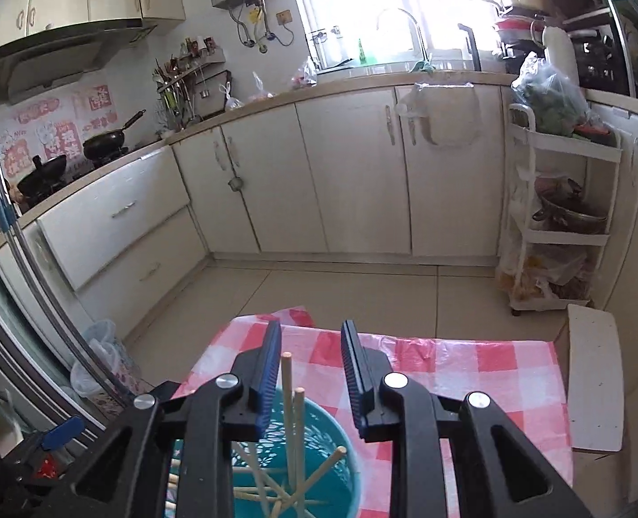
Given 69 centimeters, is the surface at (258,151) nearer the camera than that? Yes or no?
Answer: no
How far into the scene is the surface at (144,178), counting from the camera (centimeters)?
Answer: About 103.8 centimeters.
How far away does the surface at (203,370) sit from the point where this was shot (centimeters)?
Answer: That's 35.4 centimeters.
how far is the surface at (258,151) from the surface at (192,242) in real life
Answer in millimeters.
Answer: Somewhere around 663 millimeters.
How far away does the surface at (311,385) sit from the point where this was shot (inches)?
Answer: Around 12.4 inches.
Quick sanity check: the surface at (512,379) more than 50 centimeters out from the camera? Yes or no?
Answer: no
